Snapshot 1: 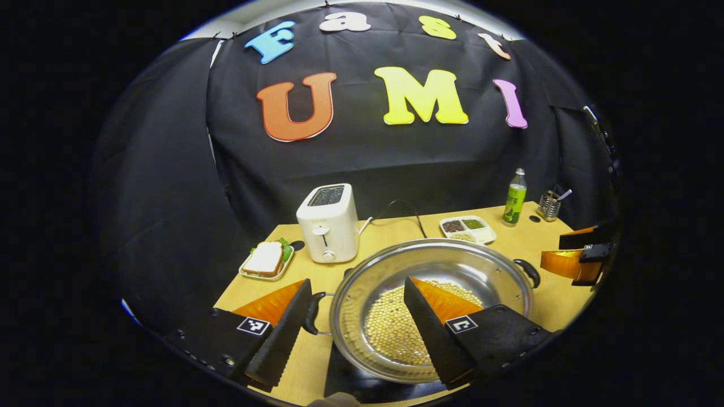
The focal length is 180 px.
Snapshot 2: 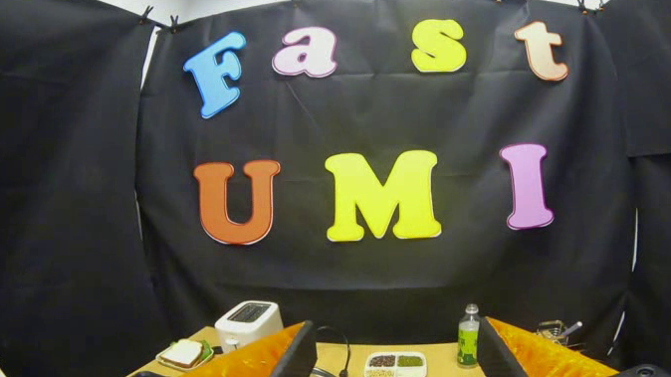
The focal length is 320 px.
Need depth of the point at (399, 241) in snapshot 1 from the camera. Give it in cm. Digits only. 49.2
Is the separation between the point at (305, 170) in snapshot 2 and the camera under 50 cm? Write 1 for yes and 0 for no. 0
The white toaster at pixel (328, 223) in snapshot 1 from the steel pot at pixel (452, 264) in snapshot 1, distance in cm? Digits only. 26.3
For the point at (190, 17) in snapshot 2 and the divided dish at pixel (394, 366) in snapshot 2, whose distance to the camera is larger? point at (190, 17) in snapshot 2
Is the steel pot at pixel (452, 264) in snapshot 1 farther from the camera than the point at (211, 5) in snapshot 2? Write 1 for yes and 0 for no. 0
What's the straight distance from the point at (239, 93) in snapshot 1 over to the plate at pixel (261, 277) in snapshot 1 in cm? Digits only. 77.6
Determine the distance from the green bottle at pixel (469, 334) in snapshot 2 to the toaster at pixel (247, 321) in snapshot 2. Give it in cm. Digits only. 53.5
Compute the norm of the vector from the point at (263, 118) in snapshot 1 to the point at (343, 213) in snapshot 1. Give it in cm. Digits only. 52.9
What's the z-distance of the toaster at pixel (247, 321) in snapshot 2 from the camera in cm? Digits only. 71.9
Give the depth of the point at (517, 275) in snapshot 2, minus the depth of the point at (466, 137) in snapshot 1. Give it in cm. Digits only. 25.6
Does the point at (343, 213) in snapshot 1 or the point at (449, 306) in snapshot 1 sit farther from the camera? point at (343, 213) in snapshot 1
